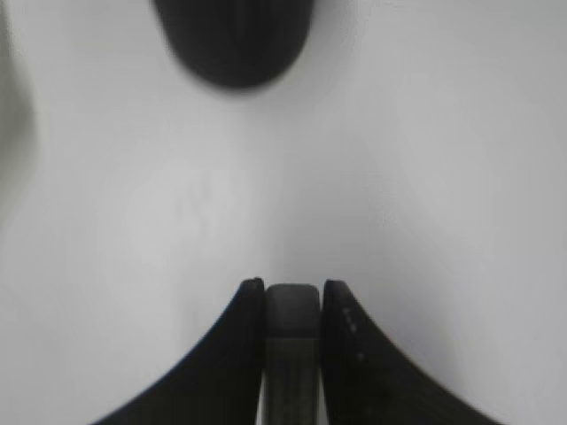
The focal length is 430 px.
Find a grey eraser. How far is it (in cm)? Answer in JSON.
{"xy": [292, 323], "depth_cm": 10.8}
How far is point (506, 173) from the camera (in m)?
0.23
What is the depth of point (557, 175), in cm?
22.7
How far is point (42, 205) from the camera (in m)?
0.21
